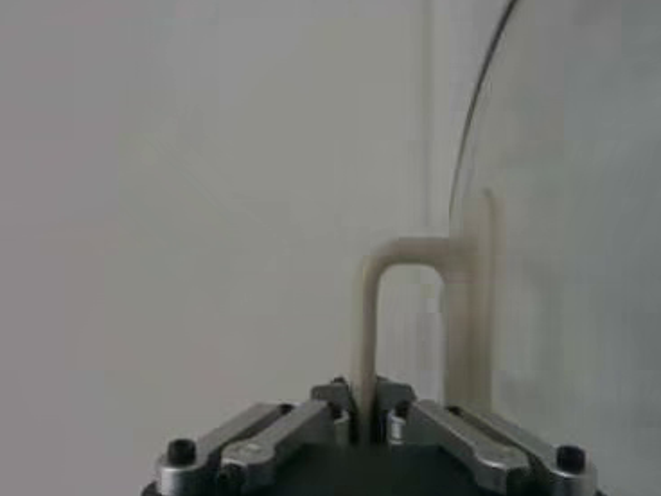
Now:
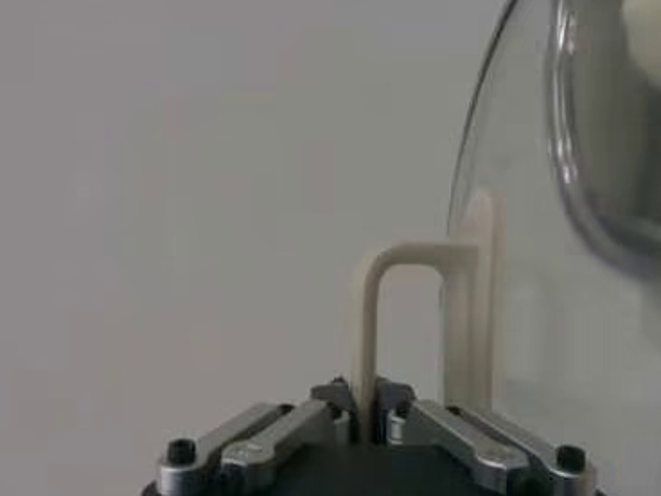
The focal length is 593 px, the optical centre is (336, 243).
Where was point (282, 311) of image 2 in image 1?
[45, 101]
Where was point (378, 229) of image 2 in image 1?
[129, 13]
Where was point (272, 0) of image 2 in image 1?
out of view
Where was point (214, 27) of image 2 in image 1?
out of view
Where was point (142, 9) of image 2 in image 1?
out of view
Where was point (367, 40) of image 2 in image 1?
out of view
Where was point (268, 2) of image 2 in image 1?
out of view
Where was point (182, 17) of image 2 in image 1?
out of view
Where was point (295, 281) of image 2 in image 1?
[54, 70]
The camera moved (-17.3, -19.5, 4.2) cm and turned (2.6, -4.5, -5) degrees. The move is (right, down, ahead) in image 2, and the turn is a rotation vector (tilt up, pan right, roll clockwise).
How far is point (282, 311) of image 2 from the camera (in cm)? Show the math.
In image 1: (45, 101)
Lens distortion: small
Corrected for the turn = (45, 101) rotated by (-2.6, 4.5, 5) degrees = (115, 112)
Disparity in y = 112 - 311 = -199 px
Pixels from centre = 112 - 243 = -131 px
Depth = (focal length * move down - pixels from centre * move ahead) / disparity = (593 * (-19.5) - (-131) * 4.2) / (-199) = (-11563.5 - (-550.2)) / (-199) = -11013.3 / (-199) = 55.3 cm
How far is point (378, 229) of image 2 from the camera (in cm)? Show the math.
In image 1: (129, 13)
Lens distortion: small
Corrected for the turn = (129, 13) rotated by (-2.6, 4.5, 5) degrees = (202, 34)
Disparity in y = 34 - 229 = -195 px
Pixels from centre = 34 - 243 = -209 px
Depth = (focal length * move down - pixels from centre * move ahead) / disparity = (593 * (-19.5) - (-209) * 4.2) / (-195) = (-11563.5 - (-877.8)) / (-195) = -10685.7 / (-195) = 54.8 cm
